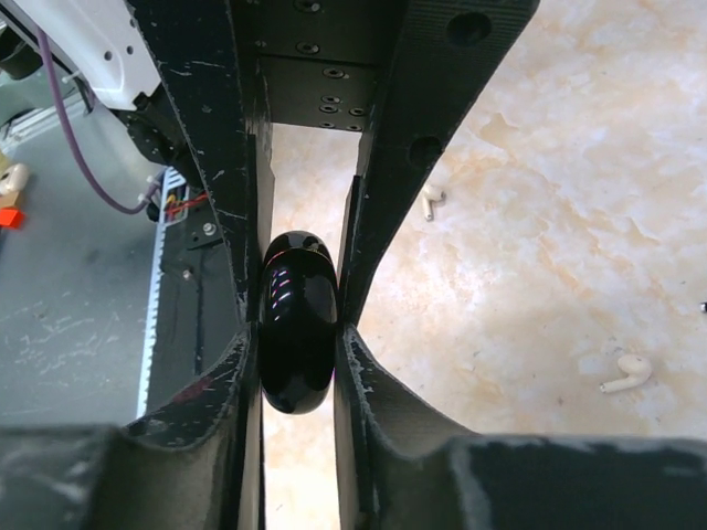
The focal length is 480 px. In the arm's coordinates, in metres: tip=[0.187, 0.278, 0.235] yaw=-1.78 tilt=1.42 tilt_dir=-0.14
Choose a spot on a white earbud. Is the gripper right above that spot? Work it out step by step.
White earbud: at (635, 364)
Spot straight below the gripper: (302, 334)
Gap right in the picture ≈ 0.130 m
Gap up in the picture ≈ 0.039 m (measured in the arm's xy plane; from this camera angle, the point appears below the landing spot)
Picture right, in the arm's axes = (cos(yaw), sin(yaw)) = (cos(-1.78), sin(-1.78)) = (-0.208, -0.978)
Picture up, in the arm's axes = (-sin(yaw), cos(yaw)) = (0.978, -0.208)
Move = gap right × picture right + gap up × picture up = 0.130 × (-0.208, -0.978) + 0.039 × (0.978, -0.208) = (0.011, -0.135) m
Goal = tip + move = (0.187, 0.278) + (0.011, -0.135) = (0.198, 0.143) m
Distance to move = √(0.011² + (-0.135)²) = 0.135 m
Lined up (within 0.02 m)? 0.135 ≥ 0.02, so no
